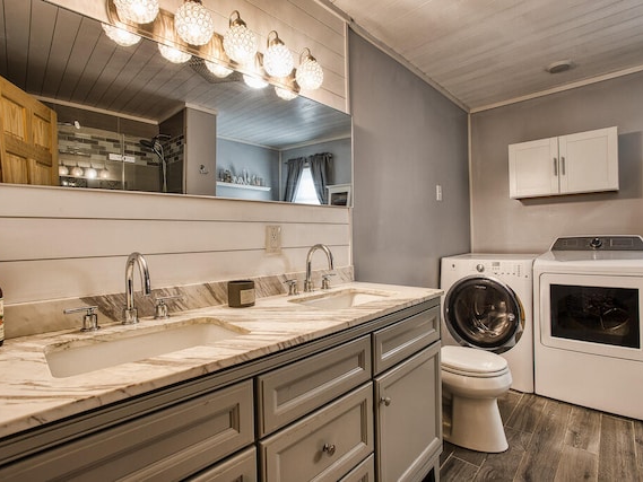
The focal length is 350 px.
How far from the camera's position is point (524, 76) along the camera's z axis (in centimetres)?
280

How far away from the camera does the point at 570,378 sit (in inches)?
88.5

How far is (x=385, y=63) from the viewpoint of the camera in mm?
2331

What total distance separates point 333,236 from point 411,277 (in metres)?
0.89

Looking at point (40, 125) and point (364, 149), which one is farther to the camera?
point (364, 149)

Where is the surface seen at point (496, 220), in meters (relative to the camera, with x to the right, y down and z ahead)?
(1.71, -0.20, 3.35)

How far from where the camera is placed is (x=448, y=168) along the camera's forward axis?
3075mm

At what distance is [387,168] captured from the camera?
7.53 feet

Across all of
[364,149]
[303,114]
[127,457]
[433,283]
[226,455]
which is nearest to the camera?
[127,457]

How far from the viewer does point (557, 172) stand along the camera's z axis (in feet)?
9.05

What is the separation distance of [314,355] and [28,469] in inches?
24.2

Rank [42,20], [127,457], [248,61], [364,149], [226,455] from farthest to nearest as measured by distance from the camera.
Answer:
[364,149] > [248,61] > [42,20] > [226,455] > [127,457]

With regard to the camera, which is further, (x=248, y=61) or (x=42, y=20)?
(x=248, y=61)

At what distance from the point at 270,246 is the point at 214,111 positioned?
0.62 meters

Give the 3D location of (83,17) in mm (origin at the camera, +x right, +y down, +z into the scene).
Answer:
(-729, -685, 1090)

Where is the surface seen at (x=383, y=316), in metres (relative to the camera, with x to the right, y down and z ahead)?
(0.23, 0.28, 1.26)

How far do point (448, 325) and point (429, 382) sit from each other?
132 centimetres

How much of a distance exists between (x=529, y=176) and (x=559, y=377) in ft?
5.23

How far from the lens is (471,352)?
6.63 ft

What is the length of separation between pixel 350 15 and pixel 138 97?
1.37 metres

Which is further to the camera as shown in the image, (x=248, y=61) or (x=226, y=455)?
(x=248, y=61)

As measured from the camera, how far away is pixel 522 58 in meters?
2.51

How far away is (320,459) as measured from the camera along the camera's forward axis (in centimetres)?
100
